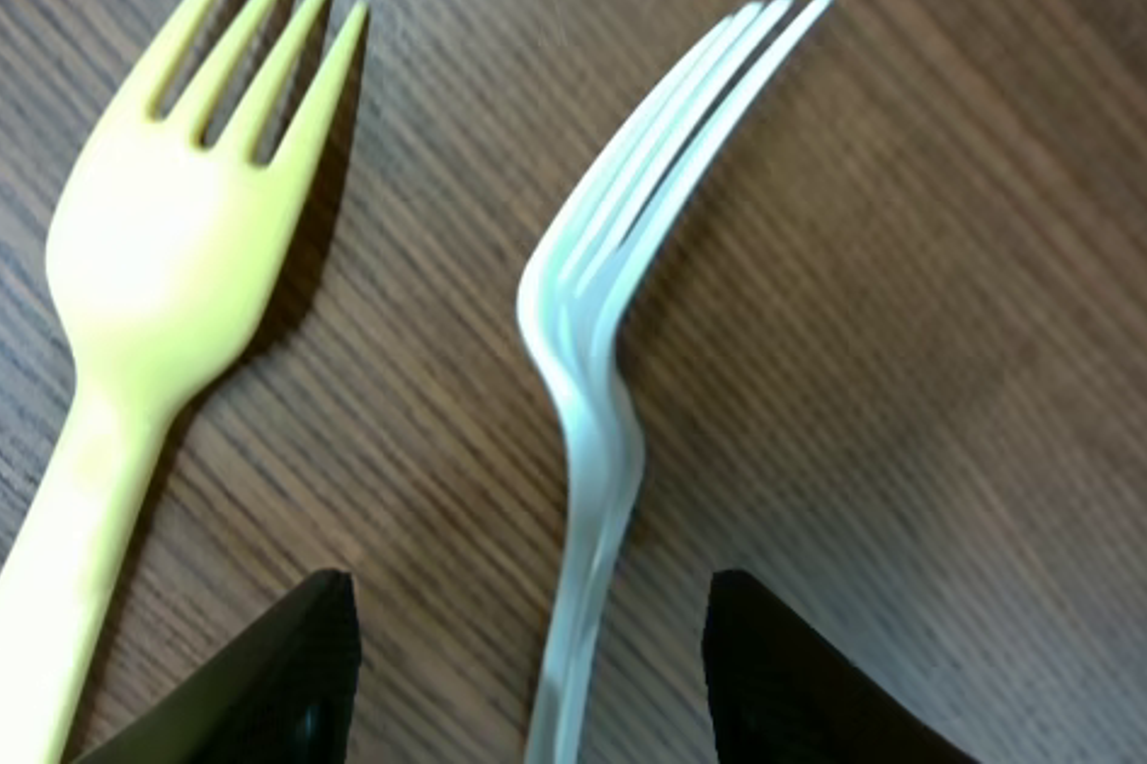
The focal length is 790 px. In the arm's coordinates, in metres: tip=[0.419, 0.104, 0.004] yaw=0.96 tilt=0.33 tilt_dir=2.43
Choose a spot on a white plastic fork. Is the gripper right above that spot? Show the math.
White plastic fork: at (600, 243)
Where the gripper would land: (528, 554)
Error right in the image ≈ 0.008 m
Error up in the image ≈ 0.044 m
Image right, in the arm's axes = (cos(yaw), sin(yaw)) = (cos(0.96), sin(0.96)) = (0.574, 0.819)
Image up, in the arm's axes = (-sin(yaw), cos(yaw)) = (-0.819, 0.574)
Move = error right · image right + error up · image up = 0.008 · (0.574, 0.819) + 0.044 · (-0.819, 0.574) = (-0.031, 0.032) m
New position = tip + move = (0.419, 0.104) + (-0.031, 0.032) = (0.388, 0.136) m
Length of the move = √((-0.031)² + 0.032²) = 0.045 m
Lined up (within 0.02 m)? 0.045 ≥ 0.02, so no
